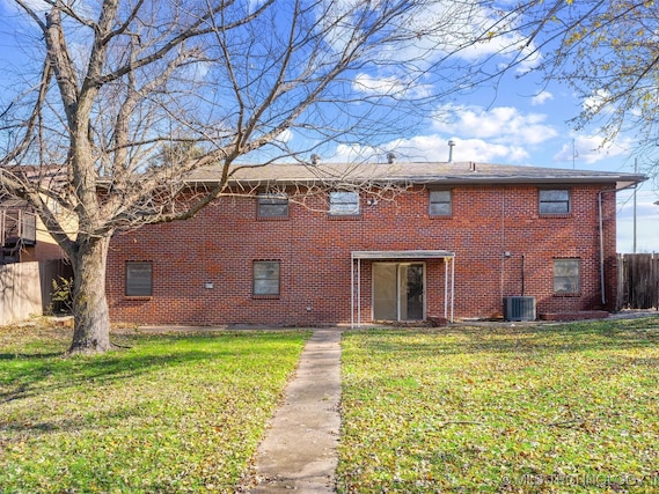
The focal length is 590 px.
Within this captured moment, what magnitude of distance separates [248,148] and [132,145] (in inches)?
107

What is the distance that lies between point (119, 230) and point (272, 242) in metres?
4.45

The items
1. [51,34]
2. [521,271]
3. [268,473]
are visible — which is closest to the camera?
[268,473]

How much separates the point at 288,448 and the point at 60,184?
7.97m

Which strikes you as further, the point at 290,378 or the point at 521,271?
the point at 521,271

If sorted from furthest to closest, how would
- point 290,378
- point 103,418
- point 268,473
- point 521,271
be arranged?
1. point 521,271
2. point 290,378
3. point 103,418
4. point 268,473

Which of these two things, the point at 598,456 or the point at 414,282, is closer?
the point at 598,456

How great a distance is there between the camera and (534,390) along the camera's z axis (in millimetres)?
7548

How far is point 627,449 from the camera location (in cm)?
504

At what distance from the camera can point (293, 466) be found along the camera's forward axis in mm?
4992

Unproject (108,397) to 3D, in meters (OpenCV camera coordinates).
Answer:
(-2.84, 1.93, 7.62)

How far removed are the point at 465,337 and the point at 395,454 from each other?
29.0 ft

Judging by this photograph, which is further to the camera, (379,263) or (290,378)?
(379,263)

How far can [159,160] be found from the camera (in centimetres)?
1145

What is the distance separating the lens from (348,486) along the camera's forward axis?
446 cm

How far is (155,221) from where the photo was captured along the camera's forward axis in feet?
34.8

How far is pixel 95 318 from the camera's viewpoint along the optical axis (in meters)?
11.2

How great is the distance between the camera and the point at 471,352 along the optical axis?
1109cm

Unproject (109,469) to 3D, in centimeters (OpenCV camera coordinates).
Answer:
(-180, 182, 486)

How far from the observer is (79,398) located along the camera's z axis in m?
7.63

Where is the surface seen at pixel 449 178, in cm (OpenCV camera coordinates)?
(356, -202, 1732)

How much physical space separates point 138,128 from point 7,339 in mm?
6070

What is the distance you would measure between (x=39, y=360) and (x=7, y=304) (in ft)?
24.0
